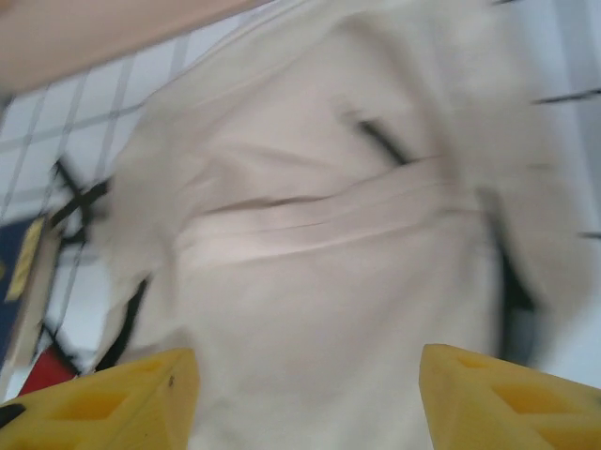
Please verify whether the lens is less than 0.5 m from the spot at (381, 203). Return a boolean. true
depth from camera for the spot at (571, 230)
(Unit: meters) It's about 0.228 m away.
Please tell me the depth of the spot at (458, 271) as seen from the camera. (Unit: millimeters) Close to 220 mm.
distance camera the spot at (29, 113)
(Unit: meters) The camera is 0.600 m from the spot at (29, 113).
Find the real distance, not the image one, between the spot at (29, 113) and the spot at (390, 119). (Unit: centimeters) 62.2 cm
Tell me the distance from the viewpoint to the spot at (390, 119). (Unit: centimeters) Roughly 25.5 cm from the viewpoint.
